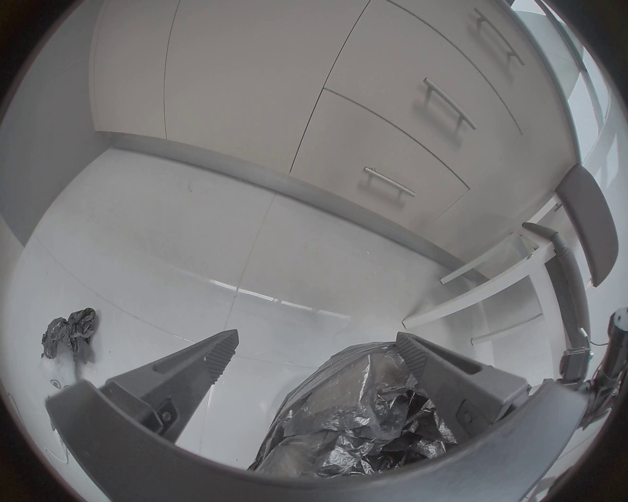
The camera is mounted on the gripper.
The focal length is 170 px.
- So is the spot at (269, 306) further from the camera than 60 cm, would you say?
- nope
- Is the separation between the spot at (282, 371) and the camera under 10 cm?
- nope
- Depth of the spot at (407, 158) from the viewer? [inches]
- 13.1 in
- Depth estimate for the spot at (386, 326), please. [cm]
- 41.7 cm
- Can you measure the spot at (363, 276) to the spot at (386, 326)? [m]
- 0.158 m
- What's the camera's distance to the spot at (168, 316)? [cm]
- 24.1 cm
